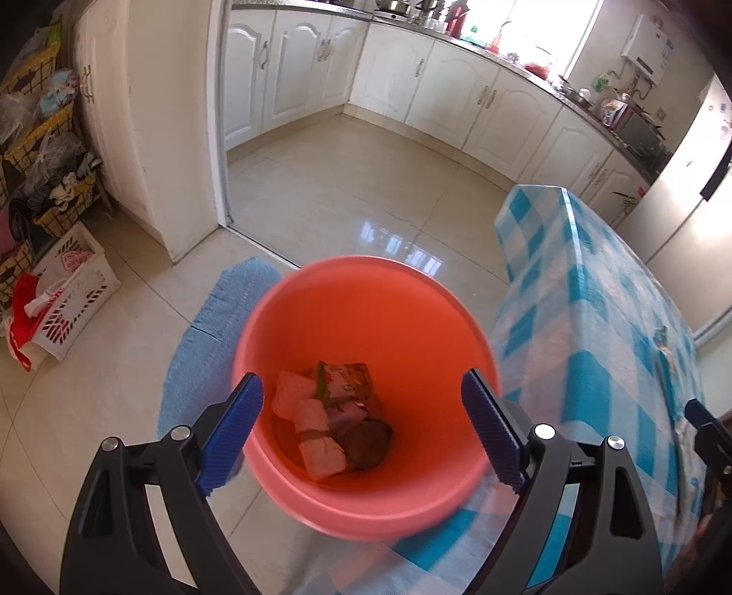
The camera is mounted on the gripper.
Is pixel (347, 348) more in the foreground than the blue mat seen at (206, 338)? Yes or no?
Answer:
No
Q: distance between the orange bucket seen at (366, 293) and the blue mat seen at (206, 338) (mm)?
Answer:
Approximately 147 millimetres.
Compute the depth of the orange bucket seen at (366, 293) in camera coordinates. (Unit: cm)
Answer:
That's 25.7 centimetres.
